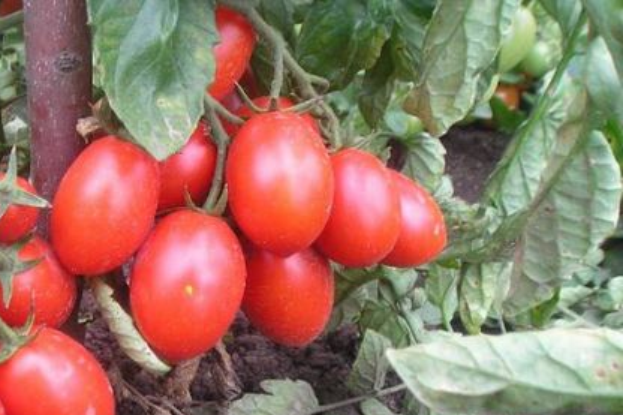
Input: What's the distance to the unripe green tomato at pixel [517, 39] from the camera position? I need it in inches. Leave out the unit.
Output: 41
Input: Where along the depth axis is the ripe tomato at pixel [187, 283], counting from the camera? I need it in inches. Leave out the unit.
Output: 22
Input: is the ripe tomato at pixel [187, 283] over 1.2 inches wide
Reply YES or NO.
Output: YES
